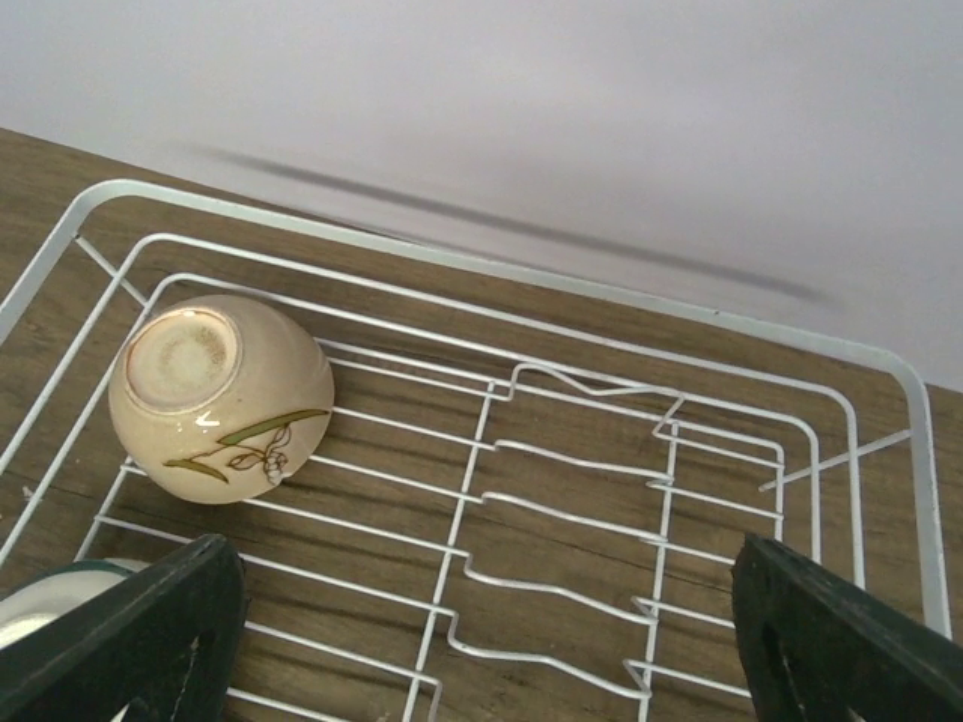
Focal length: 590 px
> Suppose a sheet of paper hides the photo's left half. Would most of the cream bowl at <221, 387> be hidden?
yes
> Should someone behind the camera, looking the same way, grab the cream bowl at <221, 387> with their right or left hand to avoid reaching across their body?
left
